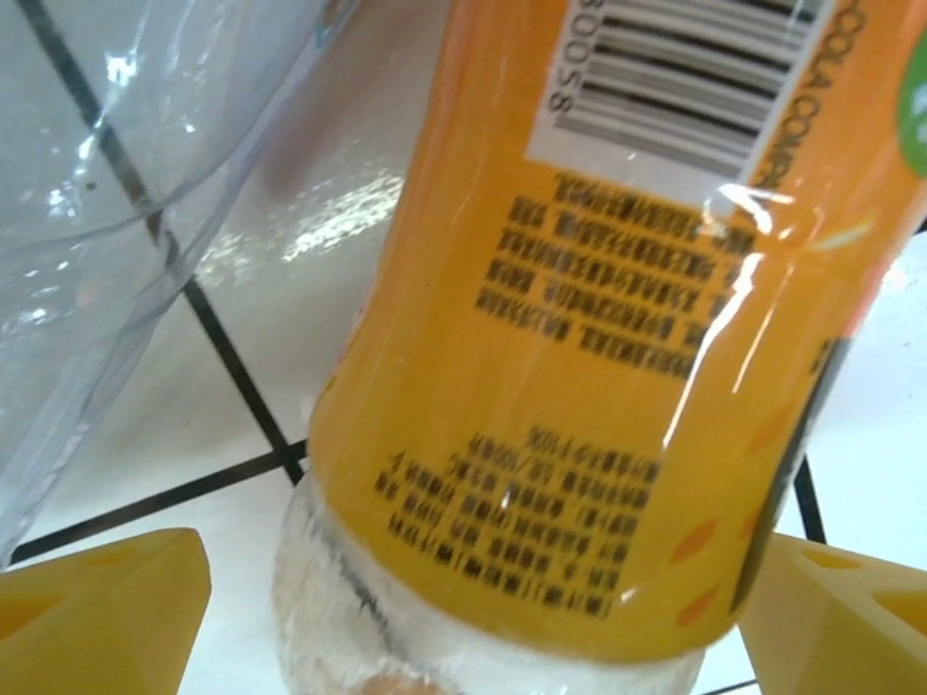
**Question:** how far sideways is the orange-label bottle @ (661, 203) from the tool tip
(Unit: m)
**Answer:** 0.015 m to the right

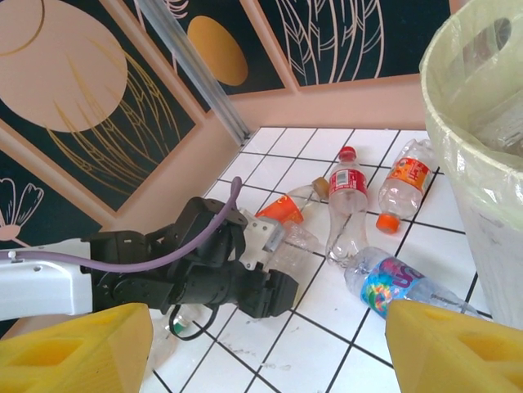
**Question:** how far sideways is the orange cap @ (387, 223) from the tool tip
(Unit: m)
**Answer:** 0.180 m to the right

